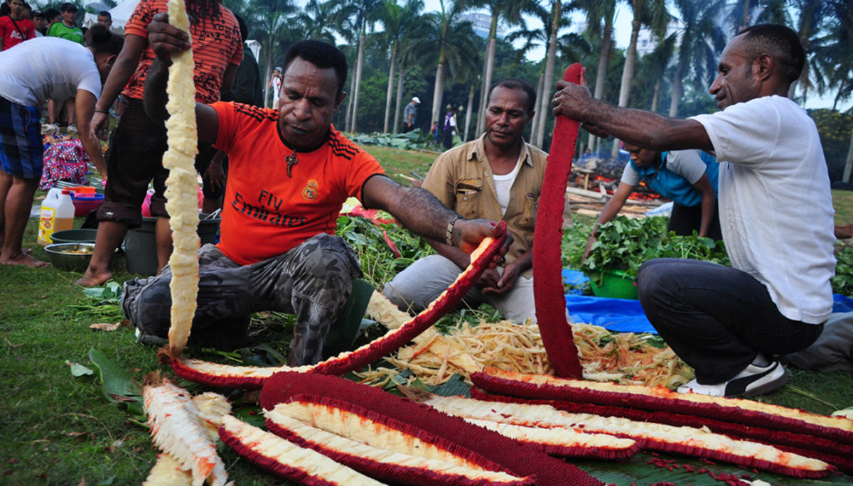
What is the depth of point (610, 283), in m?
4.645
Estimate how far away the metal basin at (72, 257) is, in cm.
435.5
